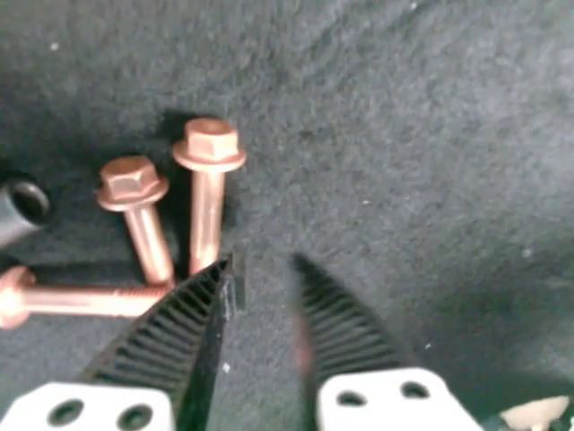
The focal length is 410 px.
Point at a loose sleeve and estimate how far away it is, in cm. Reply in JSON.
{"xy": [18, 209], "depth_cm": 12.8}
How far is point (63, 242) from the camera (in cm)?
14.4
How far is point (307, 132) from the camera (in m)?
0.126
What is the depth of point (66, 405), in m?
0.072
